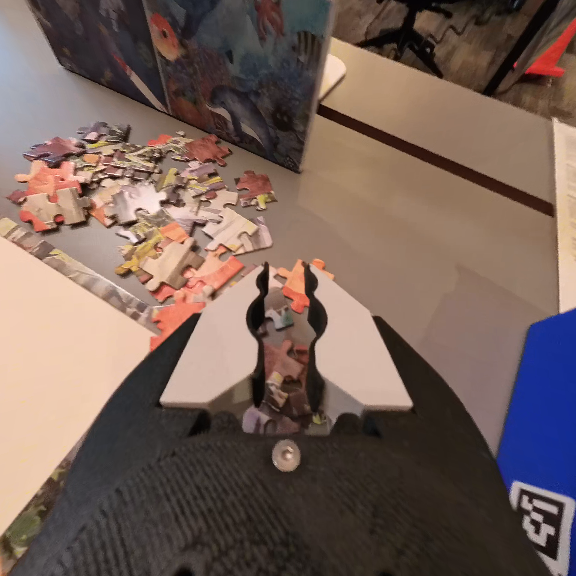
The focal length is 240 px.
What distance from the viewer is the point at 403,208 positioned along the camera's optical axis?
227mm

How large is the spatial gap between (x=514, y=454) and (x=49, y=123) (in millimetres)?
450

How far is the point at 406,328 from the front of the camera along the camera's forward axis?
0.582 feet

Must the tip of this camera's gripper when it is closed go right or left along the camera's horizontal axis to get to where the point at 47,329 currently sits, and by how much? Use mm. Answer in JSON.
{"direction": "left", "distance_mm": 155}

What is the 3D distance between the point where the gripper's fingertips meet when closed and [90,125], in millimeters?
249

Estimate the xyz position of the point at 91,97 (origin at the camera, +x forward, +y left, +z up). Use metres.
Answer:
(0.255, 0.207, 0.201)

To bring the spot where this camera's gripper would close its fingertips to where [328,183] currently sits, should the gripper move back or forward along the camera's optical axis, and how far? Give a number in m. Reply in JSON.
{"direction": "forward", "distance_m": 0.080}

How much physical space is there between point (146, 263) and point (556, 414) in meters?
0.264

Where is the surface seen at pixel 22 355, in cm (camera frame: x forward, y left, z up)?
(14.9, 16.3, -4.1)

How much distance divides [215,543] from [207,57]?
280 millimetres

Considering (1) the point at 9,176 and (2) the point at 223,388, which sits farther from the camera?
(1) the point at 9,176

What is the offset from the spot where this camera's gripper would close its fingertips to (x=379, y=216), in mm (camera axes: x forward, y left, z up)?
(68, -83, 51)

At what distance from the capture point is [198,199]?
210 mm

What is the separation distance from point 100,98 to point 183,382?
0.339m

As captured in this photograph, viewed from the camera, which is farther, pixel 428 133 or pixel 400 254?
pixel 428 133

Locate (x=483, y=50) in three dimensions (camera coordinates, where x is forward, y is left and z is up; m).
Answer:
(1.977, -1.597, 1.945)

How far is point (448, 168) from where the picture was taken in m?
0.256

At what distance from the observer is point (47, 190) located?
19.2 cm

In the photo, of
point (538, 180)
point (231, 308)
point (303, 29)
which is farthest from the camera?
point (538, 180)

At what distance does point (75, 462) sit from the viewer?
52mm

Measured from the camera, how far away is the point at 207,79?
0.682ft

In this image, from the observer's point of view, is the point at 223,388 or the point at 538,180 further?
the point at 538,180

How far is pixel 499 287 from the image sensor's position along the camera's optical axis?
0.199 m

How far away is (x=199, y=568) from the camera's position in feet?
0.121

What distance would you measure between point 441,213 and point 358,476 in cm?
24.9

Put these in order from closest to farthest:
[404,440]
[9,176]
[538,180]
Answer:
[404,440] → [9,176] → [538,180]

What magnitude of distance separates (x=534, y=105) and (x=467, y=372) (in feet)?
8.323
